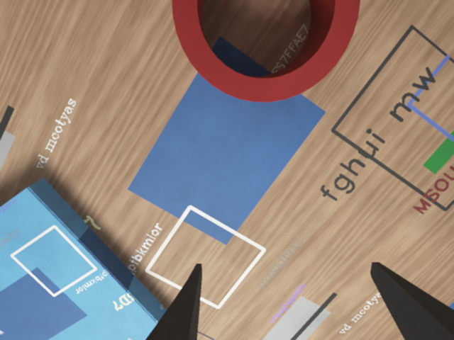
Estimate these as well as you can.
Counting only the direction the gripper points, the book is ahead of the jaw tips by 9.6cm.
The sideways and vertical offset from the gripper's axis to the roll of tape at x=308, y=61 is 2.1cm to the right and 8.8cm up.
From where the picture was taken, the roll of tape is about 17.7cm away.
